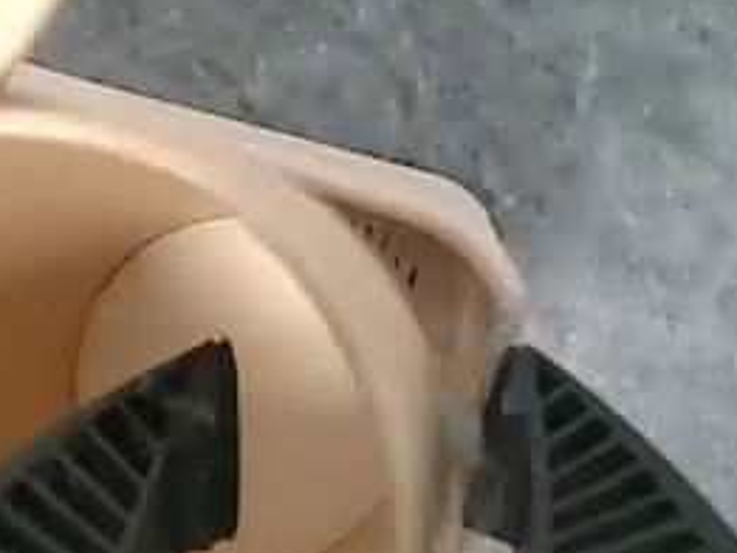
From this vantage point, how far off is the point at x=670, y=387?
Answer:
Maybe 281 millimeters.
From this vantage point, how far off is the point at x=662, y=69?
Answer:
Maybe 271 millimeters.
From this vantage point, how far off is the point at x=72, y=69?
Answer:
Maybe 285 millimeters.
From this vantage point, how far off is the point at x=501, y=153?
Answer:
Maybe 277 millimeters.
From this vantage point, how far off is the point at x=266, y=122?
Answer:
Maybe 282 millimeters.
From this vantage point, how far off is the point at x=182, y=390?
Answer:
Maybe 121 millimeters.
